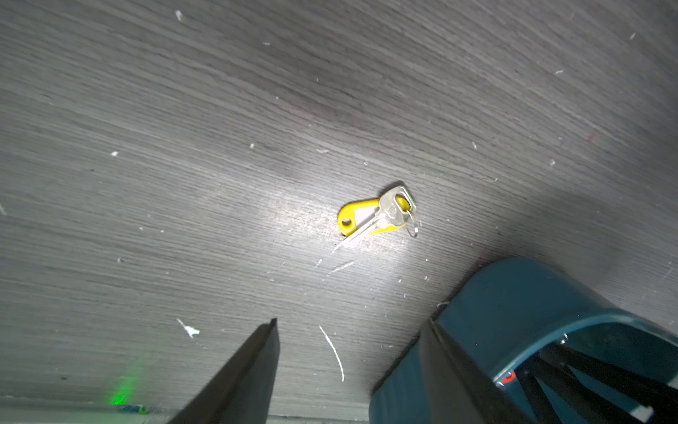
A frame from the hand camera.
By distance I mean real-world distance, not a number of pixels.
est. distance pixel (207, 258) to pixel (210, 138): 7.5 centimeters
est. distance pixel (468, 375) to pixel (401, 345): 17.2 centimeters
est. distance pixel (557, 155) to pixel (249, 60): 19.4 centimeters
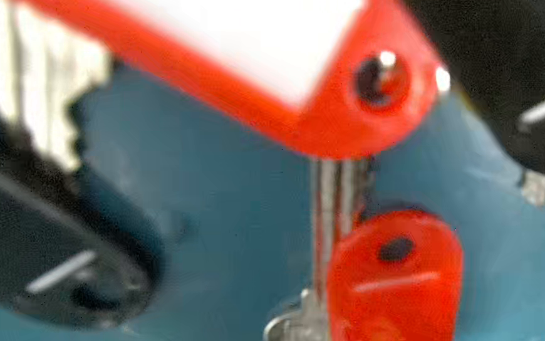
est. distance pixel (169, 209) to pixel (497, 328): 6.0 centimeters
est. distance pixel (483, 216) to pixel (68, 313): 6.3 centimeters
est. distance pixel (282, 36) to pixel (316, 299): 4.0 centimeters
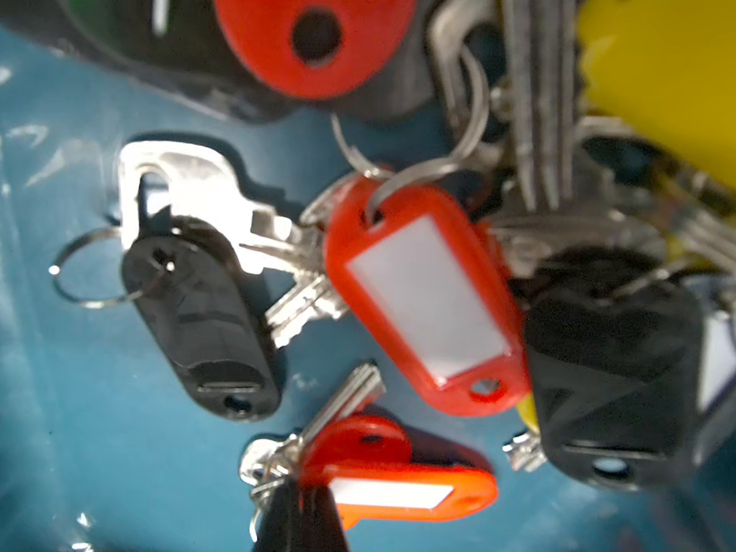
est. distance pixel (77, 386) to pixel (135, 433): 1.8 centimeters
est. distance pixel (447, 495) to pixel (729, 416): 5.4 centimeters
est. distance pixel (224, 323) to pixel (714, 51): 7.3 centimeters
